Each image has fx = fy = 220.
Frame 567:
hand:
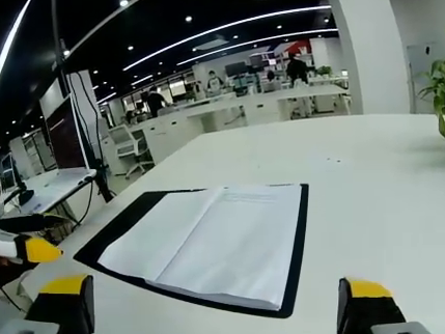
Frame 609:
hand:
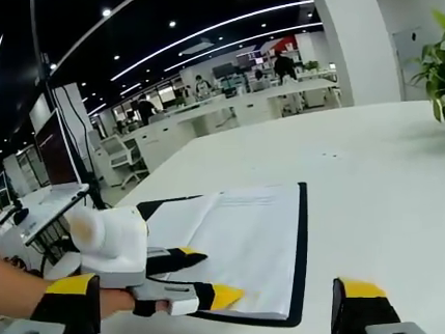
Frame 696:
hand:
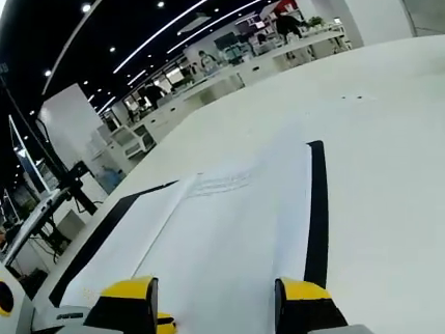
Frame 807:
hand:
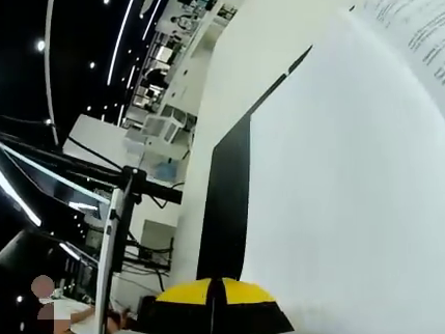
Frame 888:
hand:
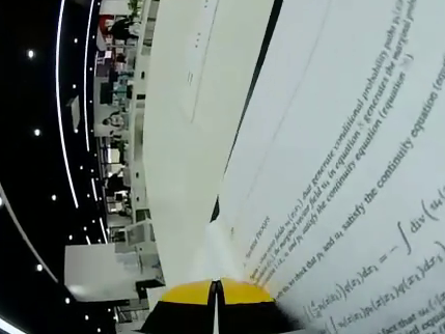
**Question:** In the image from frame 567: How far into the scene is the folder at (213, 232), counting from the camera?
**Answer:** 37.5 cm

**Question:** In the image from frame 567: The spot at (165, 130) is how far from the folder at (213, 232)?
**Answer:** 256.7 cm

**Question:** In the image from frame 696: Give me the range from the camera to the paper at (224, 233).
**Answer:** 20.9 cm

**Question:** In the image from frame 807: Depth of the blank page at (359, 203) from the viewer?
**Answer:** 10.7 cm

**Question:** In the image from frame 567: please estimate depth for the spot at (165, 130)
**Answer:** 276.7 cm

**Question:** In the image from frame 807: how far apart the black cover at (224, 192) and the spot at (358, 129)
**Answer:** 19.6 cm

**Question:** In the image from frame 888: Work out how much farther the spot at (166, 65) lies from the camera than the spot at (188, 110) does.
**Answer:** 14.3 cm

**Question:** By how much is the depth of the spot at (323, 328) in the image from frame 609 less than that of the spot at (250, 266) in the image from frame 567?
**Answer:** 11.0 cm

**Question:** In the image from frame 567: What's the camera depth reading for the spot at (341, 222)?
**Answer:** 32.1 cm

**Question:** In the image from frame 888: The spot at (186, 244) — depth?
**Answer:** 29.0 cm

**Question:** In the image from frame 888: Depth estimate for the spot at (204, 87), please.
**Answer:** 20.1 cm

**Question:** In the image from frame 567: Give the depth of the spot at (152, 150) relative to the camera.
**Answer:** 292.2 cm

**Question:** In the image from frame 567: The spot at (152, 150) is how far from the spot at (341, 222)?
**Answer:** 286.5 cm

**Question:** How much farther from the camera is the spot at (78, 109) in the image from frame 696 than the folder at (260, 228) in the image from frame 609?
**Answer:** 342.6 cm

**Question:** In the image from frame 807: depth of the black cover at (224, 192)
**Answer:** 28.8 cm

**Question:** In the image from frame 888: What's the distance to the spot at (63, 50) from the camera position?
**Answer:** 386.7 cm

